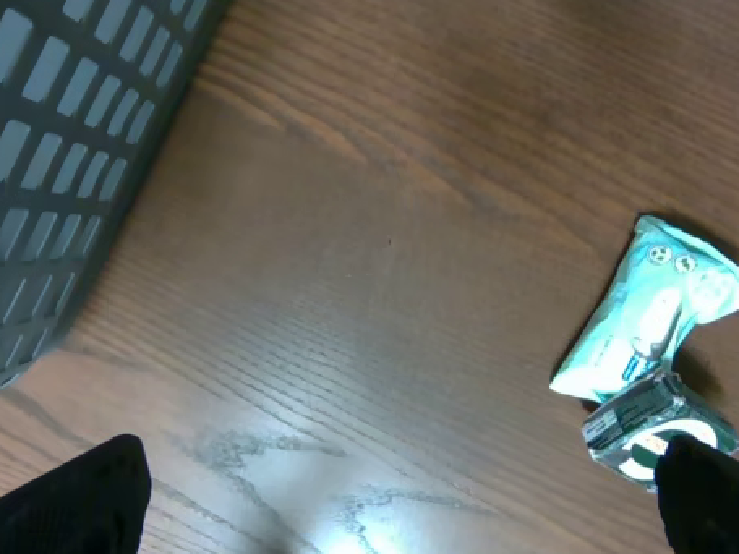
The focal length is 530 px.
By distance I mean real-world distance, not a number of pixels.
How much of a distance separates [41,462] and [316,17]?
357 millimetres

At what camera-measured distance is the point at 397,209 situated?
1.138ft

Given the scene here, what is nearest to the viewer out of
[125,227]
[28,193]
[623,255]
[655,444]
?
[28,193]

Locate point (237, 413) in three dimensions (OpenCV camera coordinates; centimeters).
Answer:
(-8.9, 9.2, 35.9)

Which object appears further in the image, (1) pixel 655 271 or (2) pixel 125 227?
(2) pixel 125 227

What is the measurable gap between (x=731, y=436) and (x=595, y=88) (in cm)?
22.8

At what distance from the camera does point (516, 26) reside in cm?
33.8

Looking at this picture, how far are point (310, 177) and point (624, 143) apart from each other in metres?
0.207

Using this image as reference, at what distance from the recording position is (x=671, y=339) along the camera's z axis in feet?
0.993

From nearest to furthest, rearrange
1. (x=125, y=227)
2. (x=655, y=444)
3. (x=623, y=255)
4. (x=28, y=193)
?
(x=28, y=193) < (x=655, y=444) < (x=623, y=255) < (x=125, y=227)

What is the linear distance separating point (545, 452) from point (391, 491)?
0.106 meters

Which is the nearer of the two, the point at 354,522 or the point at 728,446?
the point at 728,446

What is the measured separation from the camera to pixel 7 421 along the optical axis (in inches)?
14.69

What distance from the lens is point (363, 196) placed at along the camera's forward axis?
13.73 inches

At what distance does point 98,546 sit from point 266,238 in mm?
277

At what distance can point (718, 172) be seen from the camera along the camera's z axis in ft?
1.074

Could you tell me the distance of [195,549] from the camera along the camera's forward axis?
36.3 cm

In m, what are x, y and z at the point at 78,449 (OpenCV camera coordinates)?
(-0.200, 0.119, 0.369)

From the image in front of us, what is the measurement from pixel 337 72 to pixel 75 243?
0.192m

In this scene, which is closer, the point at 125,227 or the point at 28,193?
the point at 28,193

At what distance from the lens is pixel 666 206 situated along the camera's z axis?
1.086 ft

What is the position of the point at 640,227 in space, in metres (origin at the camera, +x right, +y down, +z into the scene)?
(0.171, -0.031, 0.322)

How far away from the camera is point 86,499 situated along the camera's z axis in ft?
0.273
